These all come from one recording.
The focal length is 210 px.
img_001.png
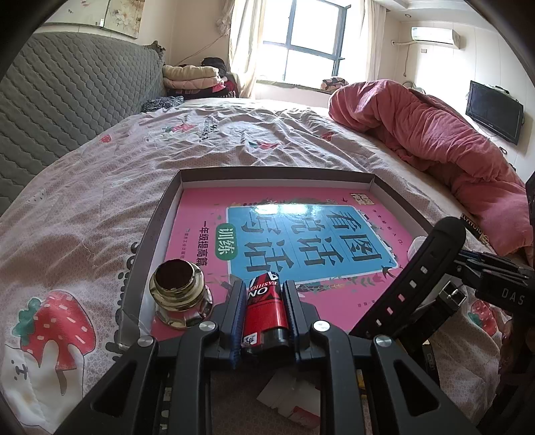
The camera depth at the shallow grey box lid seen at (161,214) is 0.178 m.
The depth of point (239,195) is 0.253 m.
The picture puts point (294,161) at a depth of 0.371 m.
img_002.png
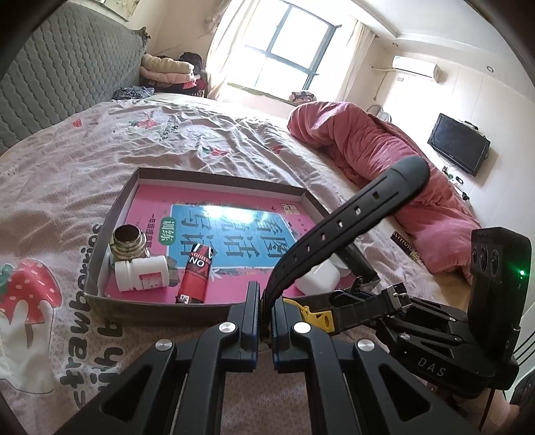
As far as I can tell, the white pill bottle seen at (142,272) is 0.140 m from the camera.
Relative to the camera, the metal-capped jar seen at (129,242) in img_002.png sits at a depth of 0.145 m.
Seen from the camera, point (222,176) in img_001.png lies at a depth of 0.260 m.
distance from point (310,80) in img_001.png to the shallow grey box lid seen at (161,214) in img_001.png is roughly 3.662 m
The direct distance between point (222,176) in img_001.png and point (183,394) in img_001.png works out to 0.251 m.
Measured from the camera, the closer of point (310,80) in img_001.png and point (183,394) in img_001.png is point (183,394) in img_001.png.
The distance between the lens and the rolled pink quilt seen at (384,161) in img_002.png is 0.578 m.
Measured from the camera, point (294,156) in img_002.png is 0.579 m away.
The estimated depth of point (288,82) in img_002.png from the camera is 2.852 m.
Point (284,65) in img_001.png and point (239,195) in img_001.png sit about 3.482 m from each other.
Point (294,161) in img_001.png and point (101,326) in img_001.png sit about 0.381 m from each other.
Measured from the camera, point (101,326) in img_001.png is 0.105 m away.
